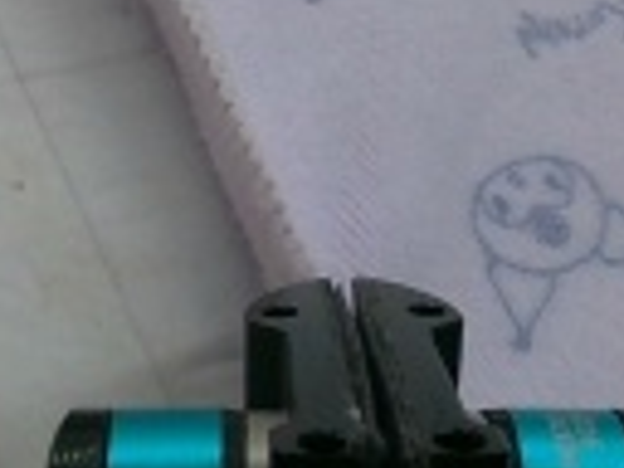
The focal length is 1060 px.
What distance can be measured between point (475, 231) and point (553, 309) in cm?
1.4

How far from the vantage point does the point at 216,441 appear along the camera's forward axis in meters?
0.080

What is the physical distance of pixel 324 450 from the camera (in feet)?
0.257

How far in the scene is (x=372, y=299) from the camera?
99mm

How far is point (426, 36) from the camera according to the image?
16.0 centimetres

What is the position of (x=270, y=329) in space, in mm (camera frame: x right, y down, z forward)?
(-4, 8, 92)

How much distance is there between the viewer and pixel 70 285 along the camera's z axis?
0.390 ft

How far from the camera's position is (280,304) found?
0.096 meters

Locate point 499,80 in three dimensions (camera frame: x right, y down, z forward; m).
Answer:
(0.027, -0.022, 0.159)

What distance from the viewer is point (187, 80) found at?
14.0 centimetres

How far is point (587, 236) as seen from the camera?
0.483ft

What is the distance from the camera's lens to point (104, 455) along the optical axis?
0.079 m

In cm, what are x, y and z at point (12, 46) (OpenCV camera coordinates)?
(-3.9, -2.4, 13.6)

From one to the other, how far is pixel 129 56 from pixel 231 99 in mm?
15
